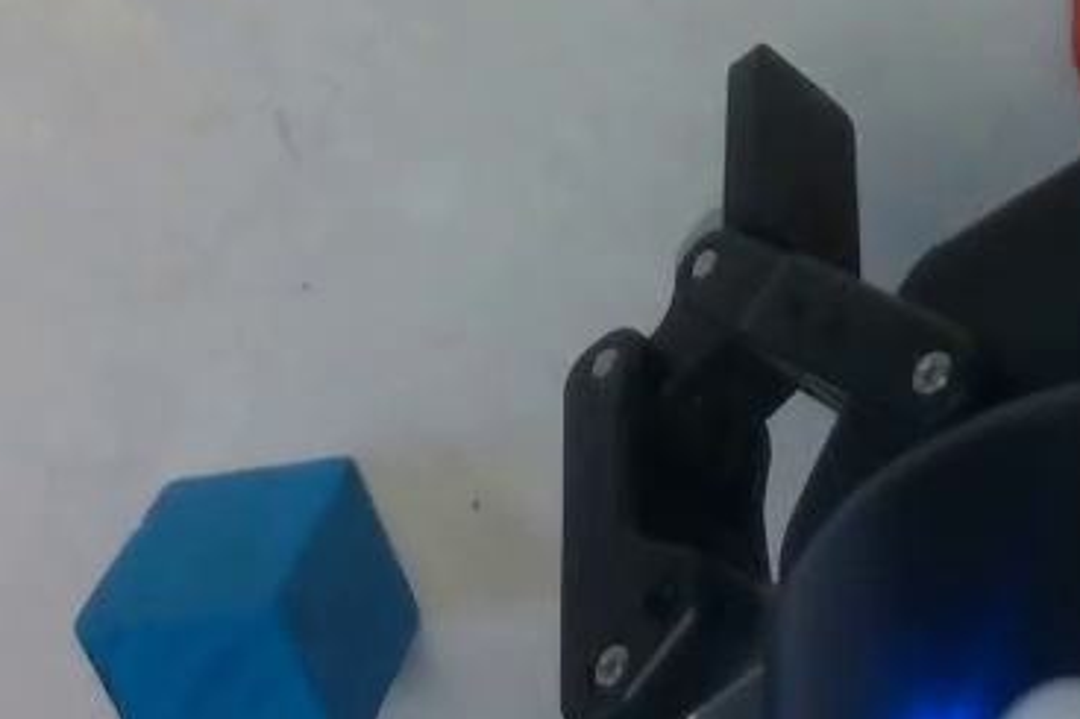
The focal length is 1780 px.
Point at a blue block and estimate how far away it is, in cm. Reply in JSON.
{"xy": [250, 626], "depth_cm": 37.6}
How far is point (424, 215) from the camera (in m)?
0.382
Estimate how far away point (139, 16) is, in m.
0.370
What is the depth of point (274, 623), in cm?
37.5
